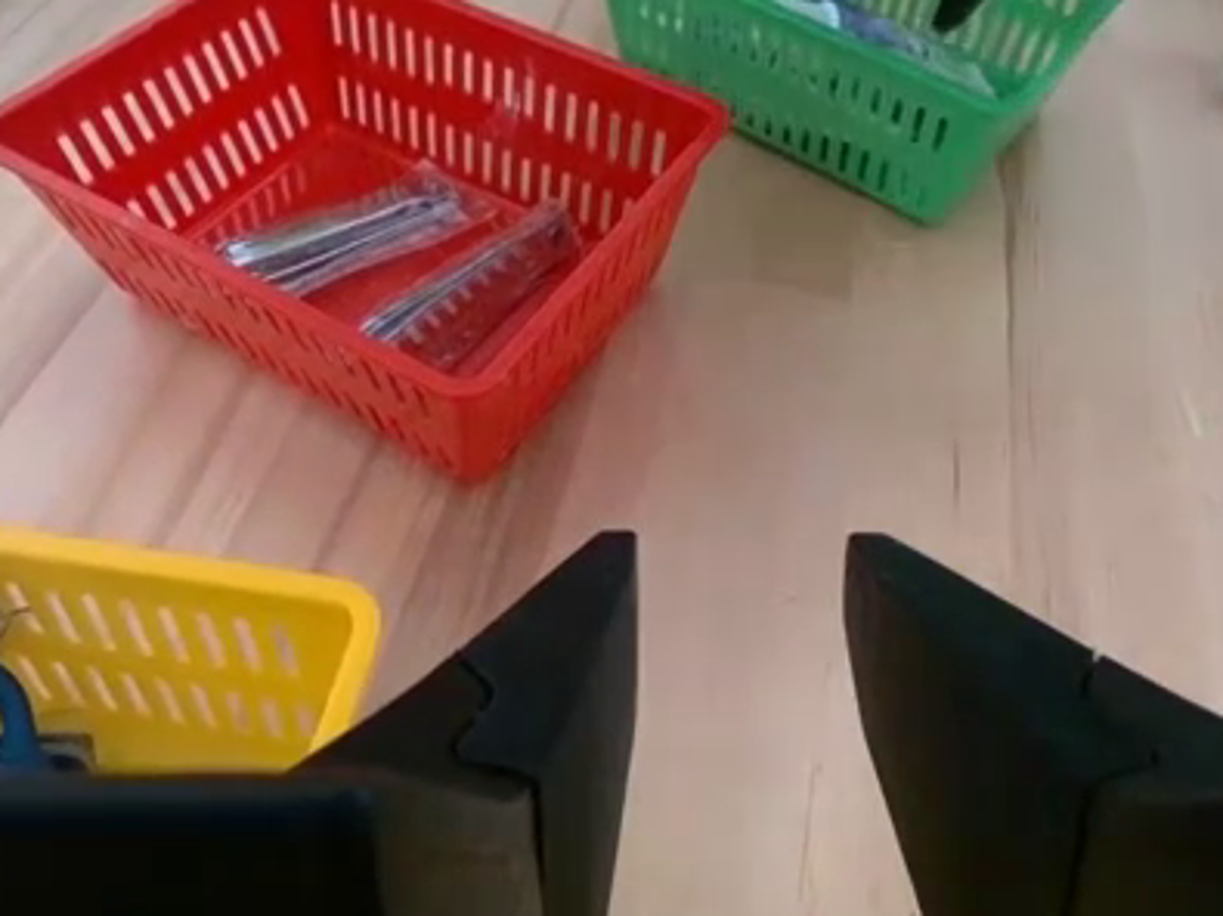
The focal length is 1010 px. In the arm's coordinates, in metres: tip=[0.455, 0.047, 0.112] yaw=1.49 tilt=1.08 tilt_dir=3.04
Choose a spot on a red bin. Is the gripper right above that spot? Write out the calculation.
Red bin: at (323, 63)
Spot straight below the gripper: (681, 902)
Gap right in the image ~ -0.111 m
Gap up in the image ~ 0.226 m
Image right, in the arm's axes = (cos(yaw), sin(yaw)) = (cos(1.49), sin(1.49)) = (0.081, 0.997)
Image up, in the arm's axes = (-sin(yaw), cos(yaw)) = (-0.997, 0.081)
Move = gap right * image right + gap up * image up = -0.111 * (0.081, 0.997) + 0.226 * (-0.997, 0.081) = (-0.234, -0.092) m
Target = tip + move = (0.455, 0.047) + (-0.234, -0.092) = (0.221, -0.045) m
Length of the move = sqrt((-0.234)**2 + (-0.092)**2) = 0.251 m
Lined up (within 0.02 m)? 0.251 >= 0.02, so no
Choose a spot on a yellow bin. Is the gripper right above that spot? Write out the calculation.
Yellow bin: at (125, 657)
Spot straight below the gripper: (681, 902)
Gap right in the image ~ -0.106 m
Gap up in the image ~ 0.031 m
Image right, in the arm's axes = (cos(yaw), sin(yaw)) = (cos(1.49), sin(1.49)) = (0.081, 0.997)
Image up, in the arm's axes = (-sin(yaw), cos(yaw)) = (-0.997, 0.081)
Move = gap right * image right + gap up * image up = -0.106 * (0.081, 0.997) + 0.031 * (-0.997, 0.081) = (-0.039, -0.103) m
Target = tip + move = (0.455, 0.047) + (-0.039, -0.103) = (0.416, -0.056) m
Length of the move = sqrt((-0.039)**2 + (-0.103)**2) = 0.110 m
Lined up (within 0.02 m)? 0.110 >= 0.02, so no
